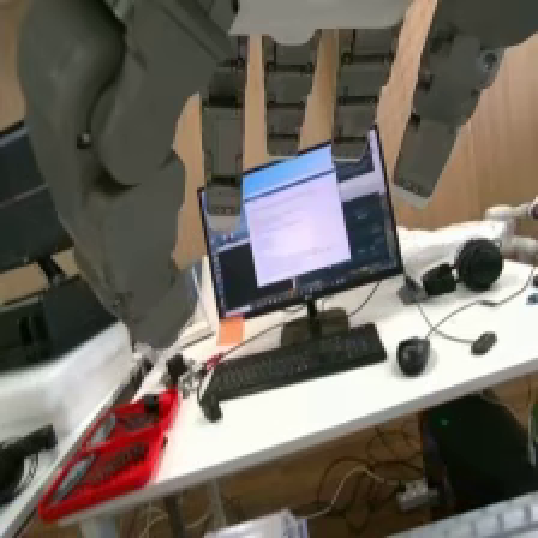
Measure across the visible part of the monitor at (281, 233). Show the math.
Real size ≈ 52.9 cm
Edge pixels: (211, 255), (389, 200)
Apparent size = √((389 - 211)² + (255 - 200)²) = 186 px
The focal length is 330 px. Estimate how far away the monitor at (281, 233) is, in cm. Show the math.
Distance from the camera = focal length × real size / apparent size = 330 × 52.9 / 186 = 93.9 cm
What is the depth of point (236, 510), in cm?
152.8
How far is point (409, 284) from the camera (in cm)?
100.1
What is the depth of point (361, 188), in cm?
92.5
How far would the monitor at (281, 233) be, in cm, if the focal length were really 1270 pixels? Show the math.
Distance from the camera = focal length × real size / apparent size = 1270 × 52.9 / 186 = 361.2 cm
